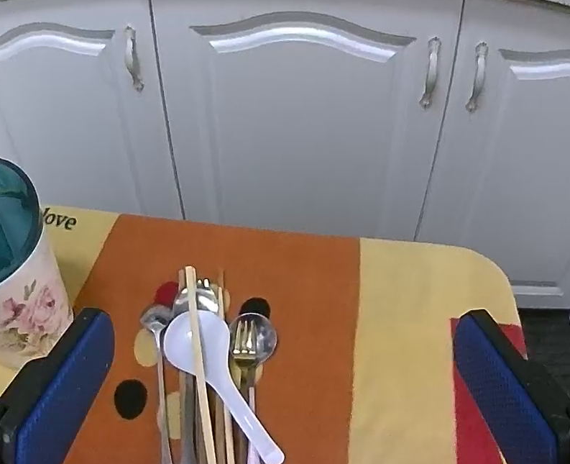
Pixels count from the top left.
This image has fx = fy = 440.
> How far away from the viewer does the surface at (59,106) sit? (in centimetres) Leave out the unit.
71.2
> What's the distance to the surface at (410,301) from the camera position? (in centimetres) Leave out the unit.
39.1
> Relative to the camera, is the surface at (408,237) nearer than the surface at (154,270)?
no
> Estimate the distance between the camera and the surface at (221,22). (in centimetres) Leave out the unit.
57.5
> What's the camera depth reading for the surface at (185,442)? (in centimetres) Leave out the unit.
29.0
